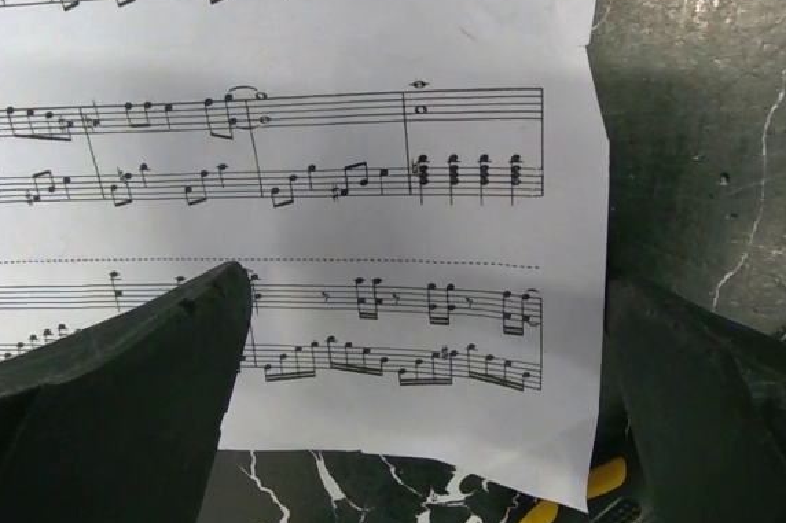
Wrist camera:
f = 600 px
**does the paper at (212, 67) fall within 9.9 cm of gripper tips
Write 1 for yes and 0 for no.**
1

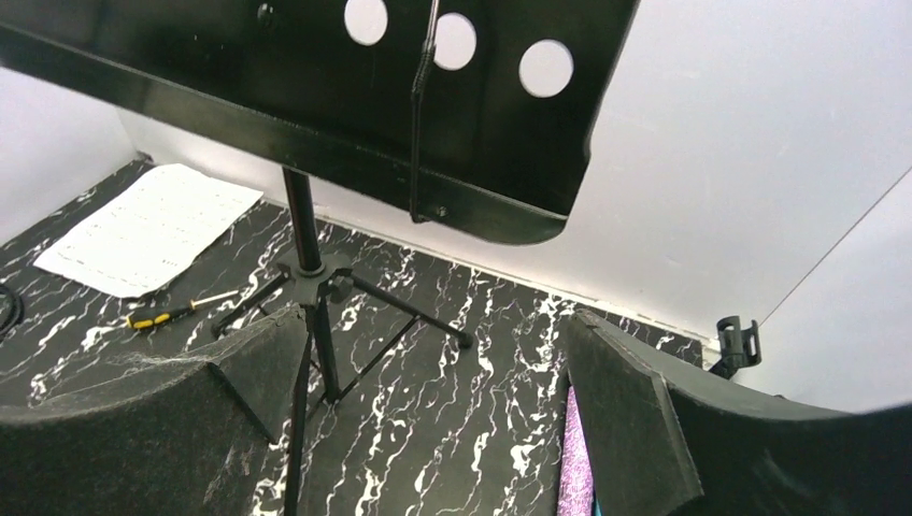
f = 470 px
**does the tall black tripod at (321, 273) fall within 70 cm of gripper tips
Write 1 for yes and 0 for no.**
1

